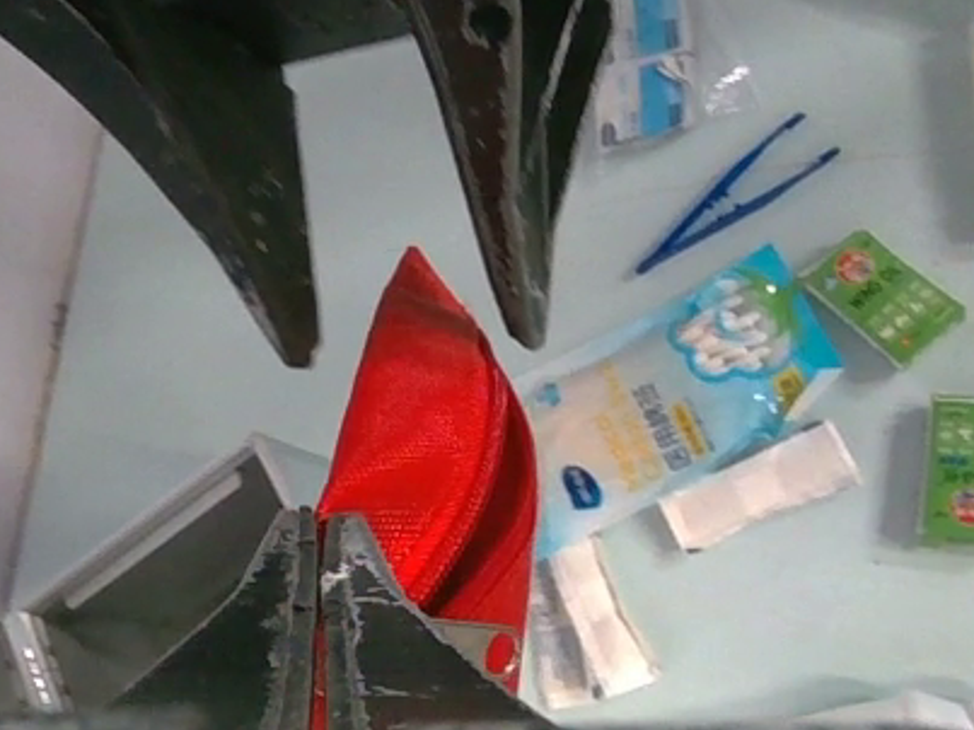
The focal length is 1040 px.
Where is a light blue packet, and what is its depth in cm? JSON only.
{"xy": [680, 392], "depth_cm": 49.2}
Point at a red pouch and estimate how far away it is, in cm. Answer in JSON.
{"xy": [431, 472], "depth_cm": 17.4}
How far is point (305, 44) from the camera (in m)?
0.251
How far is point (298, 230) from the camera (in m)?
0.261
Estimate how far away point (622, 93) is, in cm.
54.6
